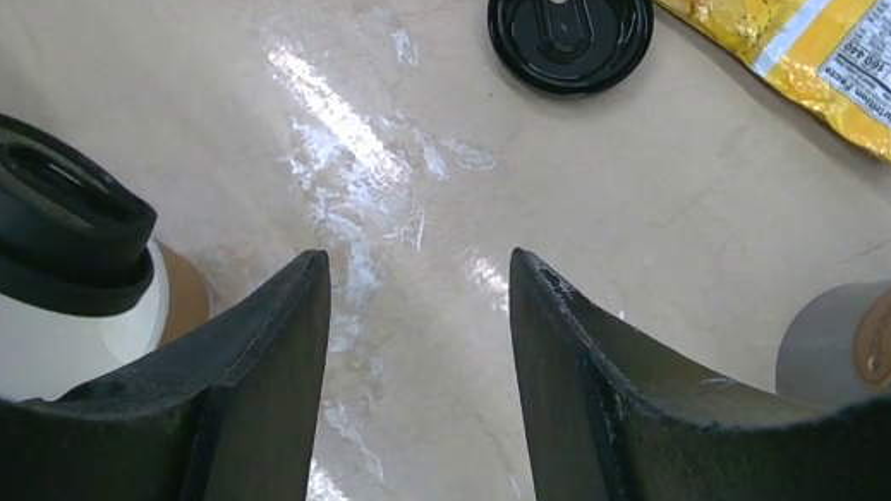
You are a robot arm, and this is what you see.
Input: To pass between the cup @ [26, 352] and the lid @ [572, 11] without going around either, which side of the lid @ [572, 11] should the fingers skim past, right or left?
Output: left
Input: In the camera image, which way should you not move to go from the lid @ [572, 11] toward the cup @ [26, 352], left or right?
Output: right
